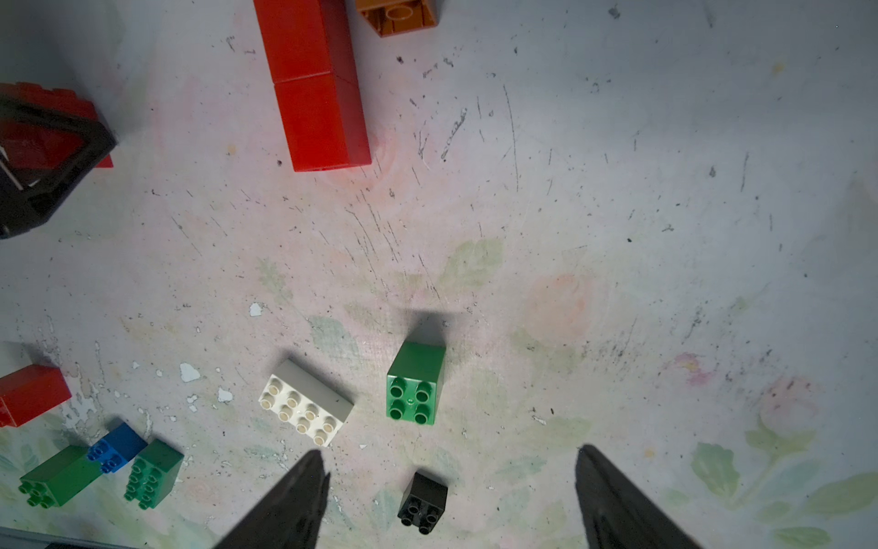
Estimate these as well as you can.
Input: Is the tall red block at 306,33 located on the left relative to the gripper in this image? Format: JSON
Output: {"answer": true}
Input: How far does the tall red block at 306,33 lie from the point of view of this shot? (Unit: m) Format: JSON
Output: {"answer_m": 0.146}
